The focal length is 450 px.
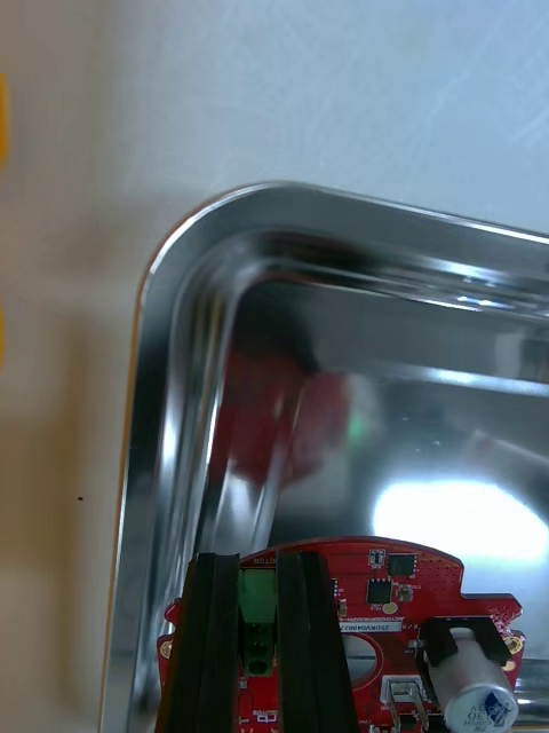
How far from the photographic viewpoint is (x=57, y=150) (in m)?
0.13

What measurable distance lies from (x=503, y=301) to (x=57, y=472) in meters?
0.18

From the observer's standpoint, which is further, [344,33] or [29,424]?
[29,424]

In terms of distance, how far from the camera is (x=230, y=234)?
11.5cm

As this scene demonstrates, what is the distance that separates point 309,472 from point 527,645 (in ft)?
0.54

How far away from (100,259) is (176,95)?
5.5 cm

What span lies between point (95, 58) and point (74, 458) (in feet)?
0.43

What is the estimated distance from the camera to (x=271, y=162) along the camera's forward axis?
0.14 metres

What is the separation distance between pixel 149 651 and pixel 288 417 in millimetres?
111

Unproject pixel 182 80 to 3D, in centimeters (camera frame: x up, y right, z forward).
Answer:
(8.0, -2.4, 13.0)

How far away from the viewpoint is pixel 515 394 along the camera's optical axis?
175mm

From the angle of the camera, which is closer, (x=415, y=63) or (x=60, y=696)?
(x=415, y=63)

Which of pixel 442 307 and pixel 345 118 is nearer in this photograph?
pixel 345 118

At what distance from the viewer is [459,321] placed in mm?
162

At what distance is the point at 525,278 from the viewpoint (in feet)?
0.42

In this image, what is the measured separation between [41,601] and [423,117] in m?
0.24

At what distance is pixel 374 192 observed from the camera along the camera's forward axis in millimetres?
146

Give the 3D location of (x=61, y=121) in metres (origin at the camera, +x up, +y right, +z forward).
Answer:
(0.069, -0.060, 0.131)

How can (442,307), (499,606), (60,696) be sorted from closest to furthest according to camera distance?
(499,606), (442,307), (60,696)

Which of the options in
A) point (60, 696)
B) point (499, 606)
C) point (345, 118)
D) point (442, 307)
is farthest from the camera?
point (60, 696)

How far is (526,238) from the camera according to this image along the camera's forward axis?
12.3 centimetres

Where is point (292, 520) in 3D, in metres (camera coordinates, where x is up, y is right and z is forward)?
(-0.068, 0.012, 0.186)

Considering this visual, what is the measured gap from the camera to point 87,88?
129 millimetres
